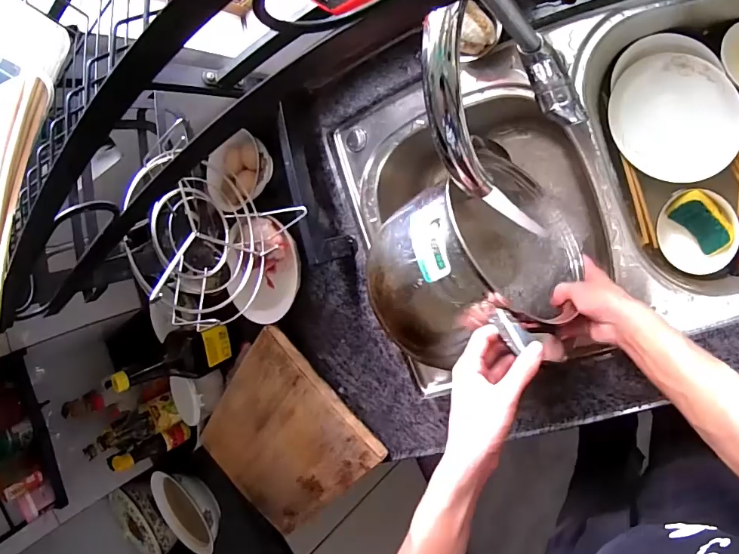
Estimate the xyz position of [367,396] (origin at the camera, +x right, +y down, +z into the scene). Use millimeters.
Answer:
(-7, 185, 716)

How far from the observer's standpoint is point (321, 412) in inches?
28.12

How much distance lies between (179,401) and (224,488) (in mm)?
295

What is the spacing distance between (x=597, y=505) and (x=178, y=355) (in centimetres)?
74.0

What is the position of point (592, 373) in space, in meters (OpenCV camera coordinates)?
(0.276, 0.120, 0.526)

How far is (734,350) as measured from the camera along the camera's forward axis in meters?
0.419

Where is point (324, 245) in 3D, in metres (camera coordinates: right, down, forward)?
(-0.061, -0.043, 0.626)

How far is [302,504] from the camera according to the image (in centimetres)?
81.7

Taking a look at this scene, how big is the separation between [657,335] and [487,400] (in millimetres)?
180

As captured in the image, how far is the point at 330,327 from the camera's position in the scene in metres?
0.735

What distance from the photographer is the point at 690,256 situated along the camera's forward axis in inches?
21.58

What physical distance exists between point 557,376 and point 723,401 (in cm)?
25.7

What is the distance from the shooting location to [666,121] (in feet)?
1.774

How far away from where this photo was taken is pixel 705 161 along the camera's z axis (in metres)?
0.514

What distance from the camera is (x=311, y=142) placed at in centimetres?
70.2

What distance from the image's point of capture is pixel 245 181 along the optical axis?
720 millimetres
